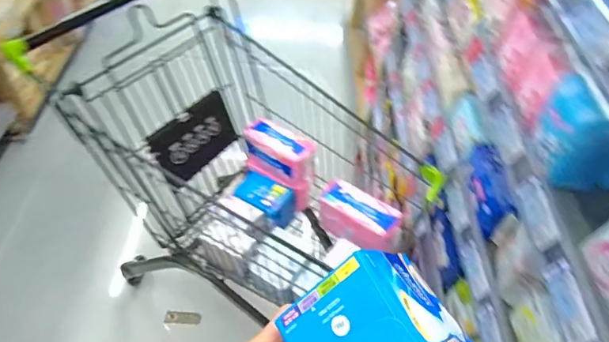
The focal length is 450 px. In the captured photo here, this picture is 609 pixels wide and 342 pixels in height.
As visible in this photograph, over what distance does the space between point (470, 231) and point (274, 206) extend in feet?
1.524

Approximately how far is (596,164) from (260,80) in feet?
2.599

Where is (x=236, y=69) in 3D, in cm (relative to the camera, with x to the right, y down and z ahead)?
(-18.2, -27.2, 118.6)

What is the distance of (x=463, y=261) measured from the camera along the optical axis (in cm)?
77.4

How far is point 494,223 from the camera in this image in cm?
75.0

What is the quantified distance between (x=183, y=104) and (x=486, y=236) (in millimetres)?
716

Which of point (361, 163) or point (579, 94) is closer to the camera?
point (579, 94)

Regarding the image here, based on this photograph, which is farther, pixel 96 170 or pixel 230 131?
pixel 96 170

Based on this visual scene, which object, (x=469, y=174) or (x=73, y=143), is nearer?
(x=469, y=174)

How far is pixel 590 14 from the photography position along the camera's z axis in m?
0.498

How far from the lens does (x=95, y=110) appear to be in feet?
2.916

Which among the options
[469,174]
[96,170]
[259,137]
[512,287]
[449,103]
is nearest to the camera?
[512,287]

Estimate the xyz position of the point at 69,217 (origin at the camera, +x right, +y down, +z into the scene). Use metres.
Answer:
(-0.954, 0.189, 1.815)

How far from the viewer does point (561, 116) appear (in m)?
0.536

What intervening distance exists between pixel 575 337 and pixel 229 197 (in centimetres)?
77.9

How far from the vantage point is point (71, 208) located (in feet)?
5.951

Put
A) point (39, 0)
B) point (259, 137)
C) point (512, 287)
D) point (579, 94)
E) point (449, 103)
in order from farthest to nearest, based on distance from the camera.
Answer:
point (39, 0) > point (259, 137) > point (449, 103) > point (512, 287) > point (579, 94)

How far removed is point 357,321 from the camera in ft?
0.948

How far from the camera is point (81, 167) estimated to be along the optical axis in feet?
6.210

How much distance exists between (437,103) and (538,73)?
0.377m

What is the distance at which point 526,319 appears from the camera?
0.643m

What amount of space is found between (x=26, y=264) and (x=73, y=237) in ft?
0.741

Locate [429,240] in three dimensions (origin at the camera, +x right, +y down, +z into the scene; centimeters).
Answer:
(28.5, 15.8, 101.5)
